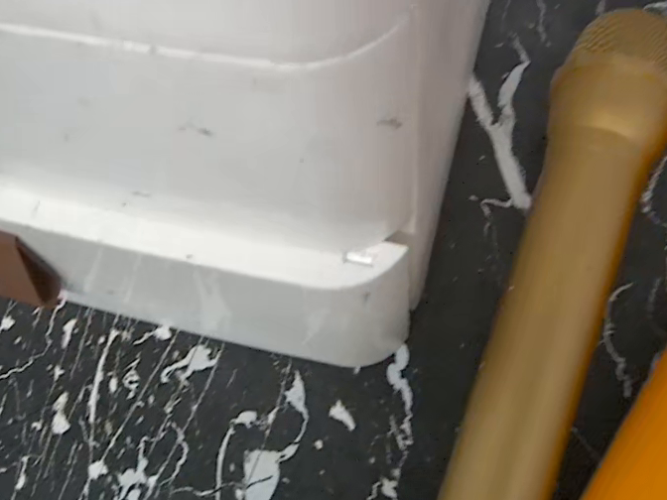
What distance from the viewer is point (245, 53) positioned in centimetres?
11.6

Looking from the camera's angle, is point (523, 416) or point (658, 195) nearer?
point (523, 416)

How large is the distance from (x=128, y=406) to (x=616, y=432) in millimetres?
176

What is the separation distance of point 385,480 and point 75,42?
169mm

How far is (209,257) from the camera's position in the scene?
0.188 meters

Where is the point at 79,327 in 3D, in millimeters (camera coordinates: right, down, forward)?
(-101, 29, 268)

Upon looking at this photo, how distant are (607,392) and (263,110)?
17.0 cm

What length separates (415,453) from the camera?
0.774 feet

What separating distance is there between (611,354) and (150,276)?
0.163 metres

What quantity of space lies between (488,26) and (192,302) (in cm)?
18.2

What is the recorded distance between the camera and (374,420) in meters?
0.242

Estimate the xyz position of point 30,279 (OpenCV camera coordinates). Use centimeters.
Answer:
(-10.5, 0.9, 23.1)

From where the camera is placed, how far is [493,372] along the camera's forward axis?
0.704ft

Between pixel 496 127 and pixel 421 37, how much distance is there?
162mm

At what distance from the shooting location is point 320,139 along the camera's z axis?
0.136 m

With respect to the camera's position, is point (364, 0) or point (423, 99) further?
point (423, 99)

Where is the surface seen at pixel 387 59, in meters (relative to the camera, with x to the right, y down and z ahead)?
(0.010, -0.033, 0.122)

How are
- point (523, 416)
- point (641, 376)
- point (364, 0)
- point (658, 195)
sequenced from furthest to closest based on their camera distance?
point (658, 195) → point (641, 376) → point (523, 416) → point (364, 0)

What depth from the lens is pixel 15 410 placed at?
0.258m

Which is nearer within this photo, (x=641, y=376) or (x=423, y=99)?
(x=423, y=99)

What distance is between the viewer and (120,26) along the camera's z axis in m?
0.118

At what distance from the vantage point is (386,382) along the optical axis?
9.70 inches

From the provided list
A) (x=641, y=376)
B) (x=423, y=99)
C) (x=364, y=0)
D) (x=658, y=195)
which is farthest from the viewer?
(x=658, y=195)
